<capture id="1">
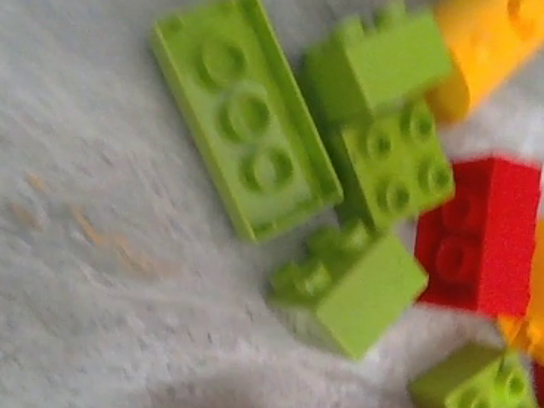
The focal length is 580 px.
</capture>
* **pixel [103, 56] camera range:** 6.2 in
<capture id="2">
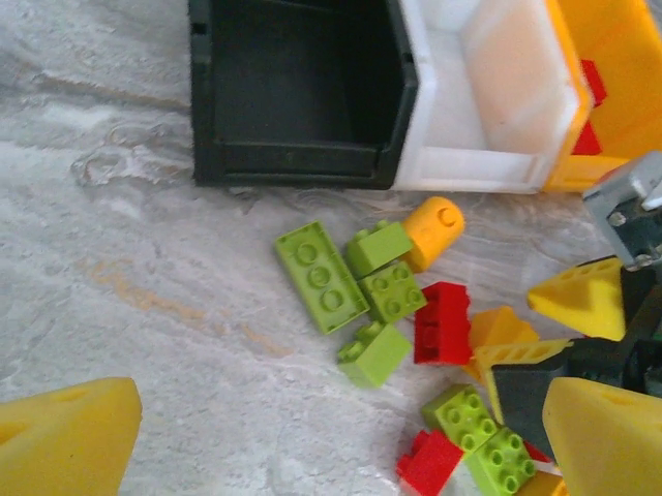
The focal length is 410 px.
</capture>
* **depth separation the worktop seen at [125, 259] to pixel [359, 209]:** 2.3 in
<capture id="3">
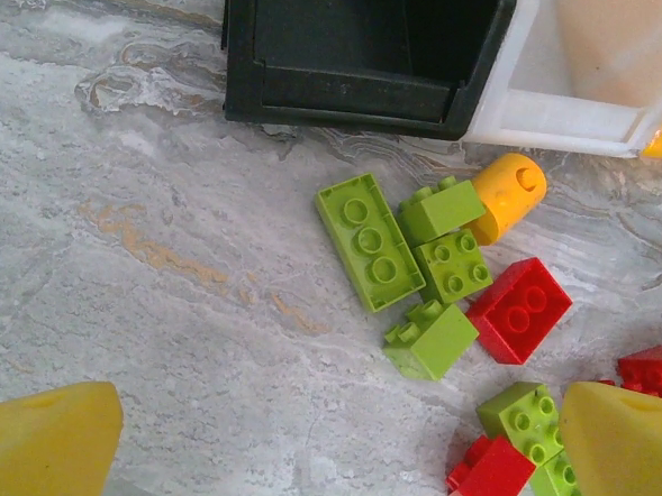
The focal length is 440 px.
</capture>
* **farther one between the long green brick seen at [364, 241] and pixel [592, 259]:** pixel [592, 259]
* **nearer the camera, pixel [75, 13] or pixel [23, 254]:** pixel [23, 254]
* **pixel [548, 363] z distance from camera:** 9.6 in
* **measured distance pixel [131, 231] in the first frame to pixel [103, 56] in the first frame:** 1.9 in
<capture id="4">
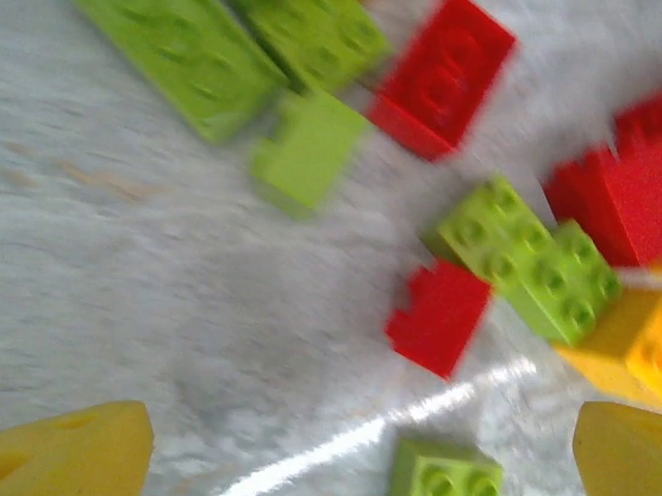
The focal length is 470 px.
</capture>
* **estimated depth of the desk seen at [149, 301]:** 6.0 in
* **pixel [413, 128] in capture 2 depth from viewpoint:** 9.4 in
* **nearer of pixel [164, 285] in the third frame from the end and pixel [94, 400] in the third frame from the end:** pixel [94, 400] in the third frame from the end
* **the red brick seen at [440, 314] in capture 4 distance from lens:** 5.4 in
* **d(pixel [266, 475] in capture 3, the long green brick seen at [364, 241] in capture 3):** 4.5 in
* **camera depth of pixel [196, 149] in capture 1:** 6.5 in
